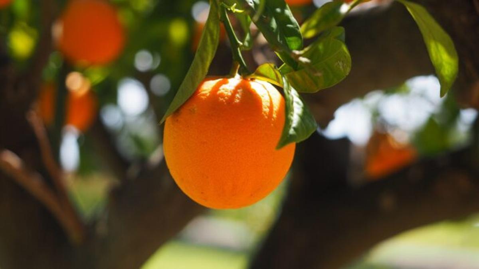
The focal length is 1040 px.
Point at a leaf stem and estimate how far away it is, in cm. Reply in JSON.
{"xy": [234, 42], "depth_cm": 62.5}
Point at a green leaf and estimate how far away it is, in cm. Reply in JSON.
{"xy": [295, 118], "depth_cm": 55.6}
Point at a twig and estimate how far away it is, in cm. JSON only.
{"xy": [53, 169], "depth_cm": 113.5}
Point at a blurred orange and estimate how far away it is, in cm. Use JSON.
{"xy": [73, 108], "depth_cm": 124.1}
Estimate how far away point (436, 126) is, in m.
1.42
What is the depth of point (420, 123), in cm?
146.0
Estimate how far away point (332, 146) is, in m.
1.43
